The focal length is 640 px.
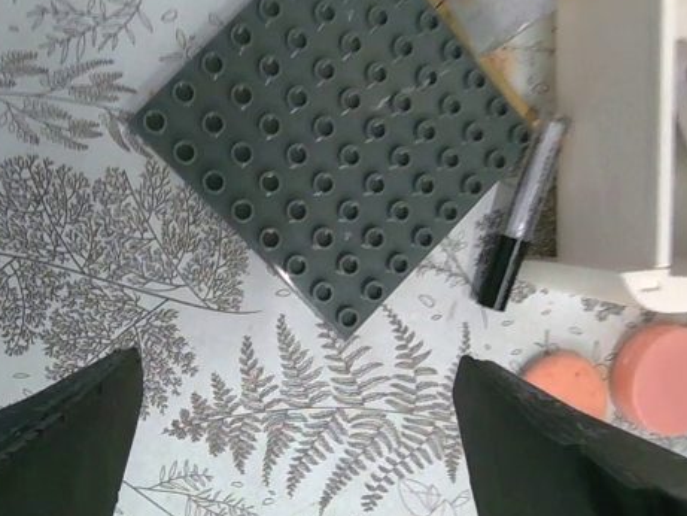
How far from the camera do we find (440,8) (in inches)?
11.20

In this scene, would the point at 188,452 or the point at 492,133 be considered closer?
the point at 188,452

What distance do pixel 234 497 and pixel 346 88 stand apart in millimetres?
183

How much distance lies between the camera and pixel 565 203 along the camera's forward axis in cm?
29.9

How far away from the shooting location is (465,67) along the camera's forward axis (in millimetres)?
285

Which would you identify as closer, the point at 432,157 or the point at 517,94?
the point at 432,157

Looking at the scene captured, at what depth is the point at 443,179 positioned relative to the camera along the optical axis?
0.285 m

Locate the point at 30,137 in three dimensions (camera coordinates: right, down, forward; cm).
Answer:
(-12.2, -4.7, 24.4)

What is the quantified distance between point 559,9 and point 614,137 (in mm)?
71

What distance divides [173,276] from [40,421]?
171mm

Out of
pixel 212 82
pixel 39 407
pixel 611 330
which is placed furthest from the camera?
pixel 611 330

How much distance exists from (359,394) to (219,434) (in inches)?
2.58

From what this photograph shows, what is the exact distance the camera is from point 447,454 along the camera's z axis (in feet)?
1.006

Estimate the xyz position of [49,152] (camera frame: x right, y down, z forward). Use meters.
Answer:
(-0.115, -0.041, 0.246)

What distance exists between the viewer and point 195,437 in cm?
27.1

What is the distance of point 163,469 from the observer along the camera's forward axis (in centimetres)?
26.7

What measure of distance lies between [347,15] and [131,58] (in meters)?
0.089

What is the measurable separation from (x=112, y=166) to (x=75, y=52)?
45mm

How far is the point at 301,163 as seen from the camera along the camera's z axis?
26.3cm

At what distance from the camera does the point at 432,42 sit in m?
0.280

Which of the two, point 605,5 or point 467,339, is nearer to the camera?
point 605,5

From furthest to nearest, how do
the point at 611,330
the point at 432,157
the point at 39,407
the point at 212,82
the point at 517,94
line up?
the point at 611,330 → the point at 517,94 → the point at 432,157 → the point at 212,82 → the point at 39,407

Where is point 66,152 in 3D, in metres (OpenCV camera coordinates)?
(-0.109, -0.041, 0.248)
